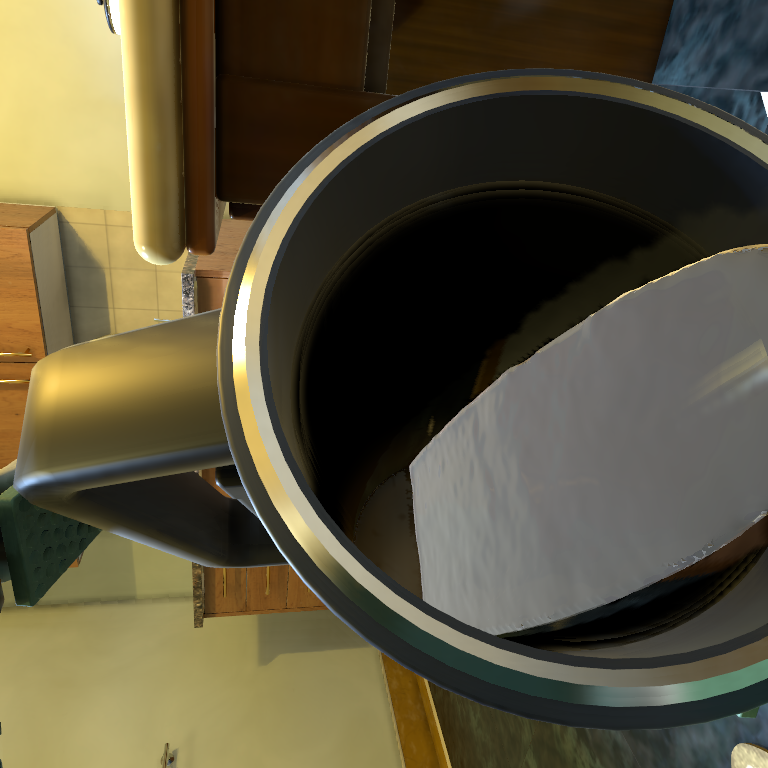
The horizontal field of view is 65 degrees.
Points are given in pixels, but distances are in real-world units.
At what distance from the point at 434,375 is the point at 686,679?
0.15m

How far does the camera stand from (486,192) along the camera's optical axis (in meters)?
0.12

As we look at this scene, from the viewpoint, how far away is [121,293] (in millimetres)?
2126

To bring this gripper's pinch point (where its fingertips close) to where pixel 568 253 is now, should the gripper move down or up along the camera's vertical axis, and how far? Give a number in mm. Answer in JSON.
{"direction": "up", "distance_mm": 49}

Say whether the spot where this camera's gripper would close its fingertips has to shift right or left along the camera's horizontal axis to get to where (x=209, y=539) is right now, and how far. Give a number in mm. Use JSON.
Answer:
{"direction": "left", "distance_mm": 61}

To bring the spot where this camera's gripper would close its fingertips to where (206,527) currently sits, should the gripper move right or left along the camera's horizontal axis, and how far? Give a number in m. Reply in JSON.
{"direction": "left", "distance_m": 0.061}

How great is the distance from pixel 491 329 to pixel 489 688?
126mm

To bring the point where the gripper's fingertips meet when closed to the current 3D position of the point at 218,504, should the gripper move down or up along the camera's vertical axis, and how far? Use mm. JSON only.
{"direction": "down", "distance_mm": 23}

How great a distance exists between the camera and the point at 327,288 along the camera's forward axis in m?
0.12

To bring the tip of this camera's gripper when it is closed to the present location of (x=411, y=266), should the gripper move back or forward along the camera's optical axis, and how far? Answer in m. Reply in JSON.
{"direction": "back", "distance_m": 0.034}

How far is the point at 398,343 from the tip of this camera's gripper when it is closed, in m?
0.03

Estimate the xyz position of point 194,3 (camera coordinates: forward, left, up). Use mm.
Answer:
(208, 66, 133)

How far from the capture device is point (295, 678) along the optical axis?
254.9cm

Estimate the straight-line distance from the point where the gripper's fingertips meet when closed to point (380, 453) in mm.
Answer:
95

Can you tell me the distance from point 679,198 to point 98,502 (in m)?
0.13

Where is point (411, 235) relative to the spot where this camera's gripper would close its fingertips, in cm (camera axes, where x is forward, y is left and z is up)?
(-4.5, -0.2, 5.1)

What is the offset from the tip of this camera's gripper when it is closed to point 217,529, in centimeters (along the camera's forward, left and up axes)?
(2.9, 6.1, -3.1)

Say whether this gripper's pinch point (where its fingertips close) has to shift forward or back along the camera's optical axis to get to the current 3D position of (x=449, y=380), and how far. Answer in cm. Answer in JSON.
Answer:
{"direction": "forward", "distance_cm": 4.4}

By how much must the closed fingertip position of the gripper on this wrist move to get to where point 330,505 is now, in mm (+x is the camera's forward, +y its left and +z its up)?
(3, 20, -18)

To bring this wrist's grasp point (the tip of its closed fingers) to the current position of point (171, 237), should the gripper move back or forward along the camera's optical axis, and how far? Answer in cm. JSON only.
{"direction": "forward", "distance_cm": 6.2}
